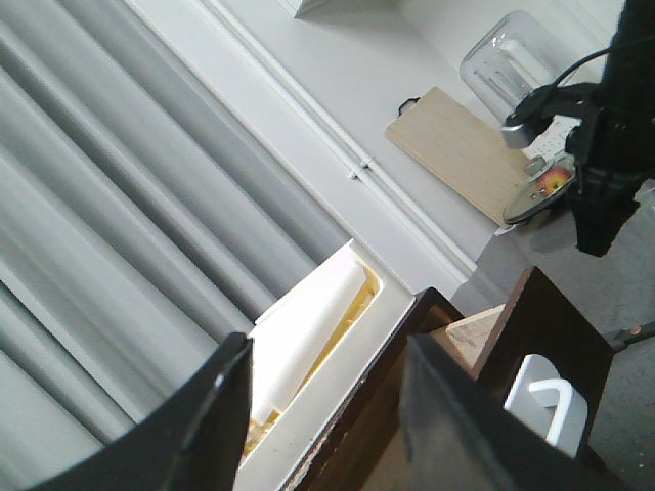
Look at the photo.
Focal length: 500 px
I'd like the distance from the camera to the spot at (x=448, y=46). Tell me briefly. 156.8 cm.
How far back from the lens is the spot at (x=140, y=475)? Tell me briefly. The spot at (x=140, y=475) sits about 6.3 cm away.
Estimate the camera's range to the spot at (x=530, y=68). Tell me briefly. It's about 123.5 cm away.
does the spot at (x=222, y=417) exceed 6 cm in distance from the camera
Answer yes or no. Yes.
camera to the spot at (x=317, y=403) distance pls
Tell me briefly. That's 33.4 cm.
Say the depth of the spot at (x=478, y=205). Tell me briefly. It's roughly 132.1 cm from the lens.
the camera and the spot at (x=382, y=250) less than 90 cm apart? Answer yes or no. No.
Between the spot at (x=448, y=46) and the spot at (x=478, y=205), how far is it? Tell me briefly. The distance is about 55.7 cm.
